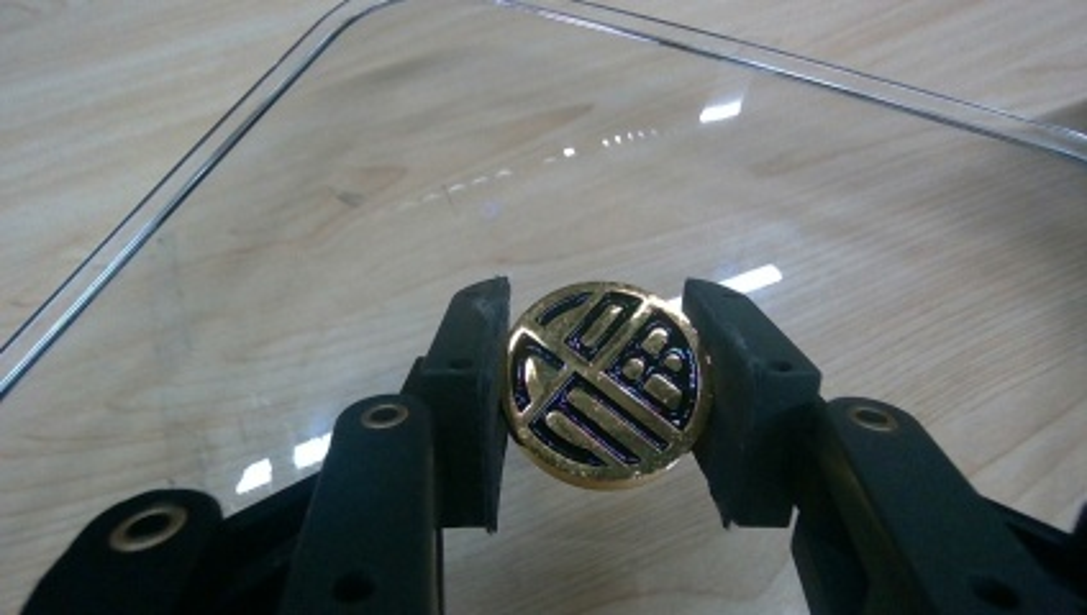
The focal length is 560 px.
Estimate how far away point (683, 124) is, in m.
0.200
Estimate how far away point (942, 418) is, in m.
0.143
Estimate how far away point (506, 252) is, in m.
0.176
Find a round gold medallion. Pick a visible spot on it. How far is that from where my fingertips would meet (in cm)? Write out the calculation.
Where the fingertips would meet: pixel (591, 345), depth: about 11.4 cm
Round gold medallion: pixel (606, 403), depth: about 9.0 cm
Ahead = object depth - fingertip depth = 9.0 - 11.4 = -2.4 cm
Right of the fingertips: about 0.1 cm
Down from the fingertips: about 0.8 cm
Distance = sqrt(ahead^2 + right^2 + down^2) = sqrt((-2.4)^2 + 0.1^2 + 0.8^2) = 2.5 cm
